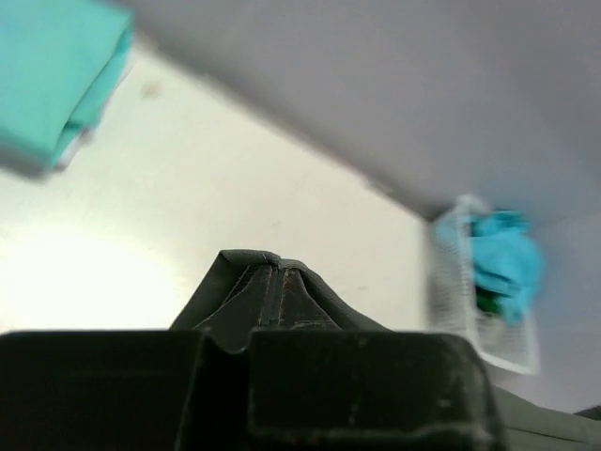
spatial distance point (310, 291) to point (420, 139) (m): 0.63
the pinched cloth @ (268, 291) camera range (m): 0.11
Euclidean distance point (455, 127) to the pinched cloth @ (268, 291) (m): 0.63
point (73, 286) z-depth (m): 0.39
